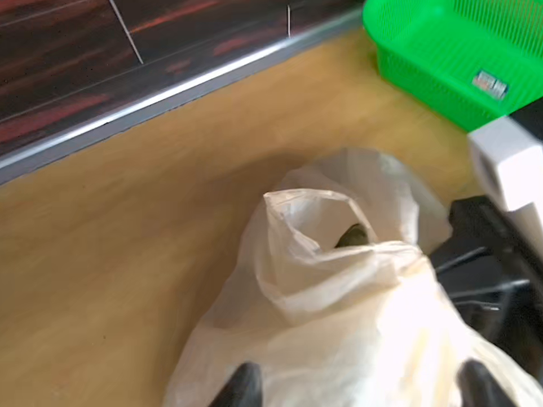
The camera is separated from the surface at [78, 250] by 48.1 centimetres.
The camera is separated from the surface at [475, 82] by 53.0 centimetres.
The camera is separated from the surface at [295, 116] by 53.3 centimetres.
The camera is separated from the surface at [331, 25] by 60.3 centimetres.
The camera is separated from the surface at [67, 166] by 53.0 centimetres.
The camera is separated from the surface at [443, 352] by 17.9 centimetres.
